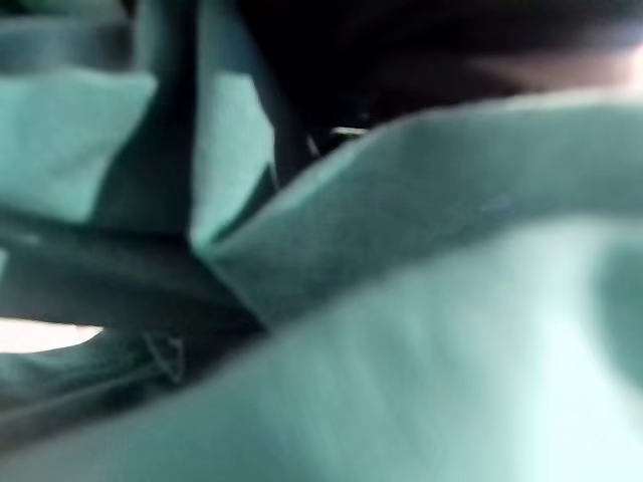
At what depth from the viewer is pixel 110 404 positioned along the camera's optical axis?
0.106 meters

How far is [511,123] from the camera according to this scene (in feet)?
0.180

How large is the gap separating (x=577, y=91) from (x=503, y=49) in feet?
0.080

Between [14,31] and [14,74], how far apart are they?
0.011 m

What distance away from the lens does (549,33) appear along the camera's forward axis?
0.062 m

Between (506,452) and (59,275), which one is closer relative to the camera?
(506,452)

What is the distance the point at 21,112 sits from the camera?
0.060 m

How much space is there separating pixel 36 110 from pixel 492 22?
3.63 inches

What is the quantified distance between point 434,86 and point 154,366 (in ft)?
0.390

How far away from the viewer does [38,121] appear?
62mm

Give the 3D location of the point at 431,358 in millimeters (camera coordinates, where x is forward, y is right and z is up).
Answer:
(42, 14, -13)

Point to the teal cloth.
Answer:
[402,301]

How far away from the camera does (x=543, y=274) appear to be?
49 mm

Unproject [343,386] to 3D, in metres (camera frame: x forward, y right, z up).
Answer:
(0.040, 0.002, -0.016)

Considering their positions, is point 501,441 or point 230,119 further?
point 230,119

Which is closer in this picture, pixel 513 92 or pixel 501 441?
pixel 501 441

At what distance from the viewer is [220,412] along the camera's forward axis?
0.126 feet

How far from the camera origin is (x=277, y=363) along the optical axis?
41mm
